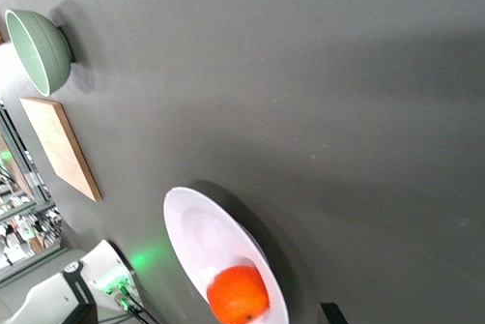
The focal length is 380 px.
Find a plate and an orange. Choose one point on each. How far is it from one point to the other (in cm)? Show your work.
Plate: pixel (203, 235), depth: about 49.2 cm
Orange: pixel (237, 295), depth: about 39.2 cm
Difference across the image: about 6.4 cm
Depth difference = 49.2 - 39.2 = 10.0 cm
Straight-line distance = sqrt(difference across the image^2 + depth difference^2) = sqrt(6.4^2 + 10.0^2) = 11.9 cm
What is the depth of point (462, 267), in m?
0.24
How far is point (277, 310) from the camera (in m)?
0.39
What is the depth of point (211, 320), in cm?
66.9
